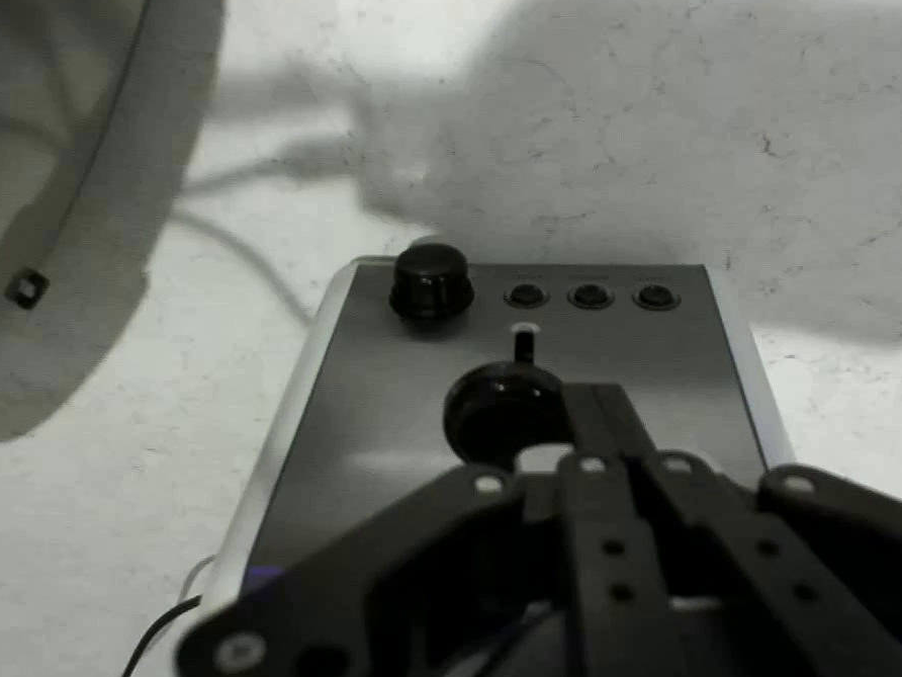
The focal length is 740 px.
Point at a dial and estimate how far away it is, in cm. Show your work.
Position in the image: (431, 281)
Edge pixels: (432, 243), (432, 323)
Apparent span = 323 − 243 = 80 px
Actual span ≈ 2.8 cm
Depth = focal length × actual span / apparent span = 740 × 2.8 / 80 = 25.9 cm
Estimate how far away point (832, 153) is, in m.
0.267
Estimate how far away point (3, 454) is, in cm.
41.5
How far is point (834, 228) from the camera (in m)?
0.286
